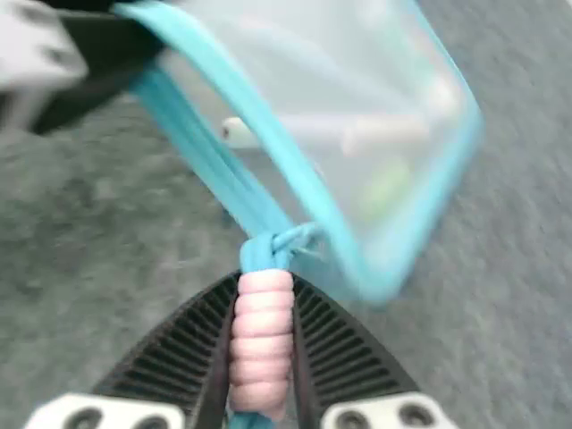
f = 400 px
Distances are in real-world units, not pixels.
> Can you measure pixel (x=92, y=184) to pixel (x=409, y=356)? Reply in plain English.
Close to 7.9 inches.
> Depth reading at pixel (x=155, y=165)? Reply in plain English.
Looks like 8.7 inches.
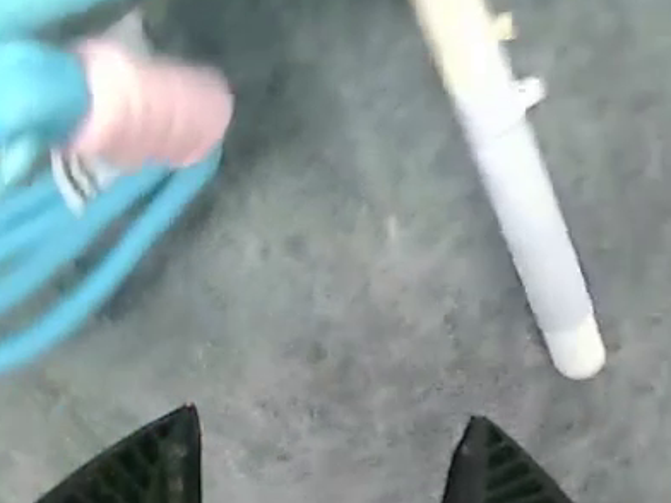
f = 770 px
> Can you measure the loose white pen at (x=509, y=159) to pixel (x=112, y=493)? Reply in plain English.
Close to 4.2 inches.
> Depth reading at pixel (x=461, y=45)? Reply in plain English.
Looks like 6.3 inches.
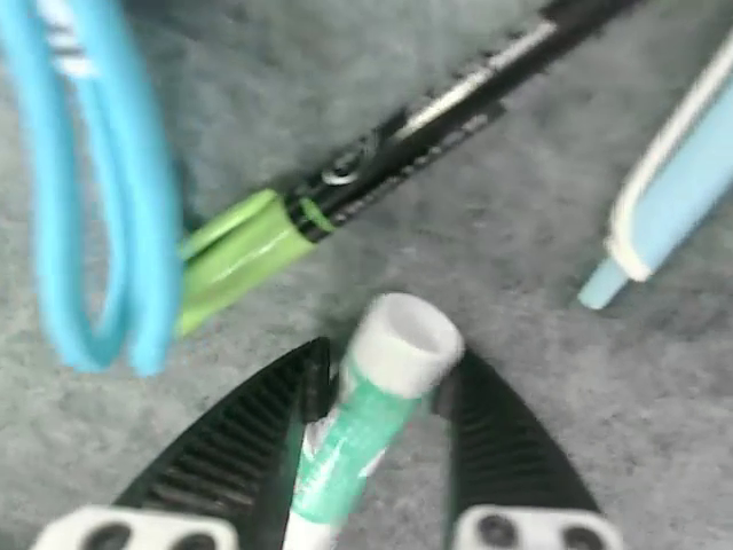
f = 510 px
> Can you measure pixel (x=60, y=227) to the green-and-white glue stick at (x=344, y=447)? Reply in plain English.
Close to 3.0 inches.
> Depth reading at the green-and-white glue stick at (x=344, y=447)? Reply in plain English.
Looks like 4.8 inches.
